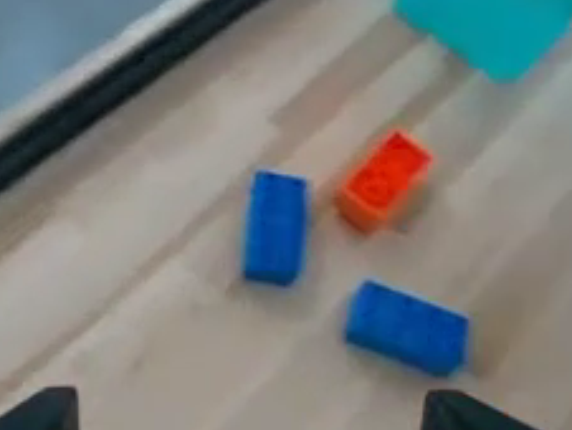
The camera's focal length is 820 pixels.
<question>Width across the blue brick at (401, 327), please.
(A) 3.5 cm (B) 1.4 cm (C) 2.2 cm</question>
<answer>A</answer>
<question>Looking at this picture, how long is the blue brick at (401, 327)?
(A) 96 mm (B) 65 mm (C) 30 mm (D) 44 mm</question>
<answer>B</answer>
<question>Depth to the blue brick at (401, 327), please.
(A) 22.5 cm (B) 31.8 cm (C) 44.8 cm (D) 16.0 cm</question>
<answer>C</answer>
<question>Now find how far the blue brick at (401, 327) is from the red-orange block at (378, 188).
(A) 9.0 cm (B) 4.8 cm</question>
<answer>A</answer>
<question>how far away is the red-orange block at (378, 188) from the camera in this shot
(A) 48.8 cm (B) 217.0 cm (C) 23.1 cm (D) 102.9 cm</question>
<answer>A</answer>
